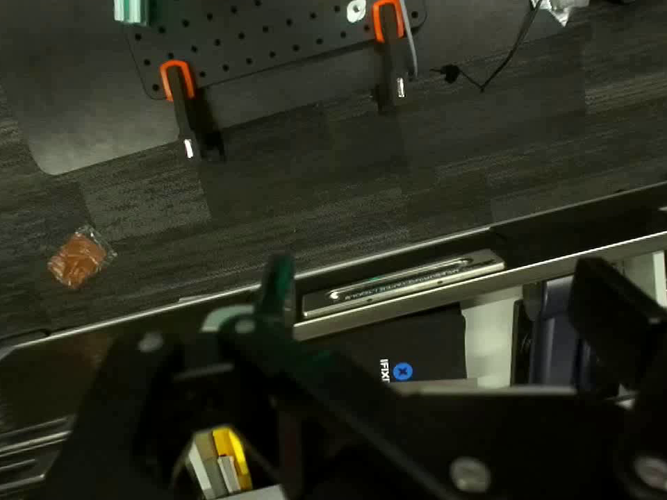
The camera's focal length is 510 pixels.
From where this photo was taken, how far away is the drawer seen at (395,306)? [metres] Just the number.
0.52
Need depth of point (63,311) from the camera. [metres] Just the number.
1.54
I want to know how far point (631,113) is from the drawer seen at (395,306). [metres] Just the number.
1.22
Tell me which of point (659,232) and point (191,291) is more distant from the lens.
point (191,291)
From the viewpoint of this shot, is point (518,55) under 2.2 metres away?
Yes.
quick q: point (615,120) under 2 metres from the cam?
Yes.
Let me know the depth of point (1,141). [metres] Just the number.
1.40
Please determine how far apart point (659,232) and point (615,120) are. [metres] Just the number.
0.98
